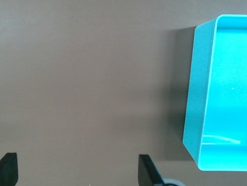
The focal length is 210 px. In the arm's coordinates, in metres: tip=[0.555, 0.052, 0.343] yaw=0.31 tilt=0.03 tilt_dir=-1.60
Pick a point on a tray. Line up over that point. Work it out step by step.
Tray: at (196, 94)
Going straight down, the gripper lands at: (88, 88)
Offset right in the image: about 0.245 m
Offset up in the image: about -0.011 m
Image right, in the arm's axes = (cos(yaw), sin(yaw)) = (cos(0.31), sin(0.31)) = (0.952, 0.305)
Image up, in the arm's axes = (-sin(yaw), cos(yaw)) = (-0.305, 0.952)
Move = offset right * image right + offset up * image up = 0.245 * (0.952, 0.305) + (-0.011) * (-0.305, 0.952) = (0.237, 0.064) m
Goal = tip + move = (0.555, 0.052) + (0.237, 0.064) = (0.792, 0.116) m
Distance to move = sqrt(0.237^2 + 0.064^2) = 0.245 m
Lined up before moving (within 0.02 m)? 0.245 >= 0.02, so no
